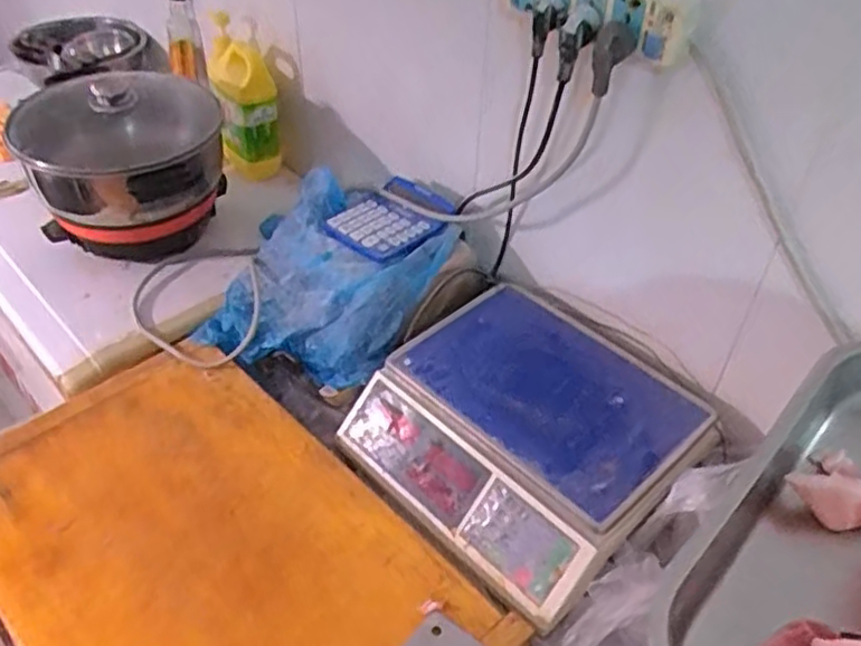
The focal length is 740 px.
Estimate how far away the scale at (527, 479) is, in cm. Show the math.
Edges: (398, 348), (622, 545)
Real size ≈ 34.9 cm
Size in the image = √((622 - 398)² + (545 - 348)²) = 298 px
Distance = focal length · real size / size in the image = 740 · 34.9 / 298 = 86.7 cm
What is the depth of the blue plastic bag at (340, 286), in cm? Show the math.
Edges: (333, 174), (223, 352)
Real size ≈ 28.0 cm
Size in the image = √((333 - 223)² + (352 - 174)²) = 209 px
Distance = focal length · real size / size in the image = 740 · 28.0 / 209 = 99.1 cm
